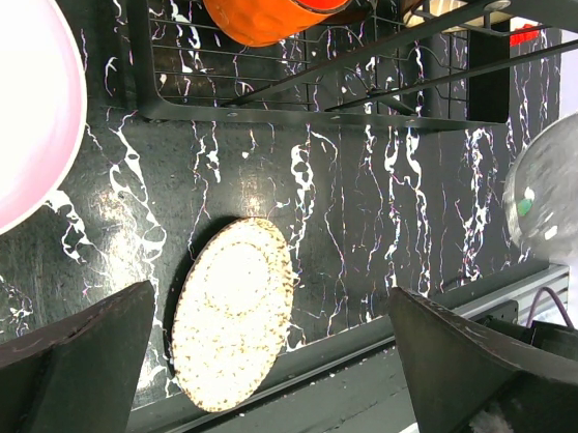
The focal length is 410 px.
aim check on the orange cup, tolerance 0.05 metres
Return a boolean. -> True
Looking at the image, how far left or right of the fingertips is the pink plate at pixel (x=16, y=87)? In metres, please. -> 0.165 metres to the left.
